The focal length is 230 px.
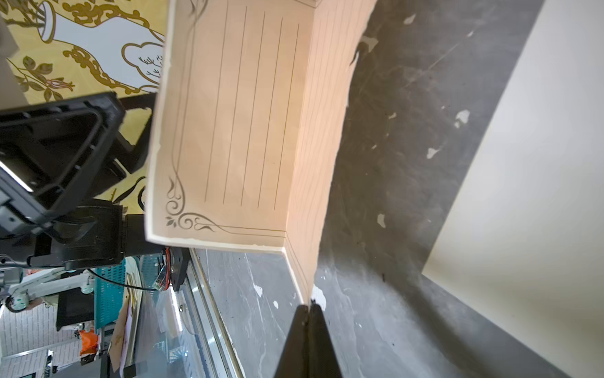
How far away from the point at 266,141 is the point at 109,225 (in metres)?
0.313

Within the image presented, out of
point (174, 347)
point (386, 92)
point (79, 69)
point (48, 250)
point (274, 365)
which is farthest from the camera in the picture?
point (79, 69)

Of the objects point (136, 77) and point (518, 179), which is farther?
point (136, 77)

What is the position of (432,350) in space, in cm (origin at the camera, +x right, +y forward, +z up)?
(5.7, 10.1, -6.5)

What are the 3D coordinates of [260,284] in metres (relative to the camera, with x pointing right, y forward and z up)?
(-0.036, 0.202, -0.077)

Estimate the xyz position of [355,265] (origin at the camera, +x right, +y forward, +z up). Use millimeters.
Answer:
(31, 131, -40)

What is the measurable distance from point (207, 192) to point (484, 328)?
0.142 meters

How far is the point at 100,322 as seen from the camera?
0.747m

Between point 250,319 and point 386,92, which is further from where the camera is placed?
point 250,319

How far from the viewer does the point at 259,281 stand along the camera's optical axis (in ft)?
0.665

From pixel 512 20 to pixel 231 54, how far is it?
5.22 inches

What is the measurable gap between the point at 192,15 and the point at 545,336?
20.2 cm

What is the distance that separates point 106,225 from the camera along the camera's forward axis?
1.055 feet

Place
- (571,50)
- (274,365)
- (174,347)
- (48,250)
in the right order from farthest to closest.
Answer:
(174,347), (48,250), (274,365), (571,50)

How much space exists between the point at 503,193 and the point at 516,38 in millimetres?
54

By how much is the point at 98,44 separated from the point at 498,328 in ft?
2.280

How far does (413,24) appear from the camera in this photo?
114 mm

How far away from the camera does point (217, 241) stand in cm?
14.0

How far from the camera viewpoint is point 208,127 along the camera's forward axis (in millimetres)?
135

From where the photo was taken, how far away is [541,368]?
0.249ft

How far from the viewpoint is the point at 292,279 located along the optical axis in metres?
0.170

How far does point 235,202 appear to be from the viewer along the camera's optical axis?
0.463ft
